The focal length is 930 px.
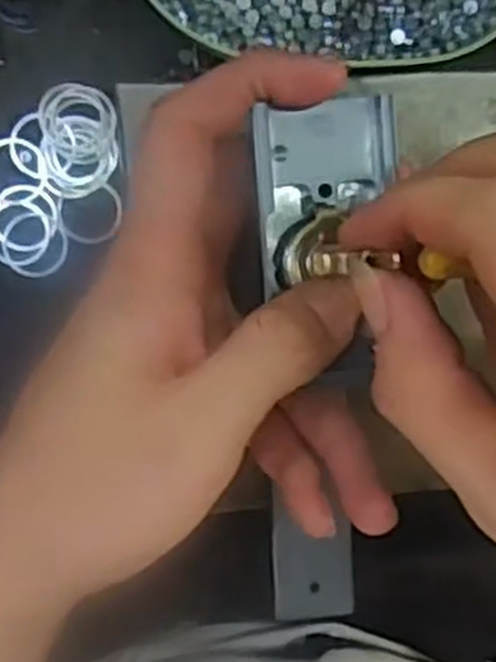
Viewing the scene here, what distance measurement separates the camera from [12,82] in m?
0.326

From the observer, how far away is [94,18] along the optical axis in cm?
32.7

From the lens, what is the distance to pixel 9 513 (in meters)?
0.249

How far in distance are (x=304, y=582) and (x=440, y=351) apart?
0.136 meters

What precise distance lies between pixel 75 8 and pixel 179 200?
118mm

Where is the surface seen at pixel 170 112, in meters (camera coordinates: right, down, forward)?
(-0.021, -0.060, 0.254)

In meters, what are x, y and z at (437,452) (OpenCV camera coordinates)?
(0.045, 0.029, 0.221)

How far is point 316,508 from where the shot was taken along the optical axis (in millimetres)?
270

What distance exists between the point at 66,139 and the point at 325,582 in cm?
18.0

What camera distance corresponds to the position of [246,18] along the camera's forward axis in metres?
0.328

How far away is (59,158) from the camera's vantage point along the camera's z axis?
330 mm

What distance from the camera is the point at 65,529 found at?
0.242 meters

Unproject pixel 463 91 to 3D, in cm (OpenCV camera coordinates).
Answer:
(7.6, -8.5, 33.1)

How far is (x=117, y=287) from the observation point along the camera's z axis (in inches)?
9.60

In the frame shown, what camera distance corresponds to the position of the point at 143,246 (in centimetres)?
24.5
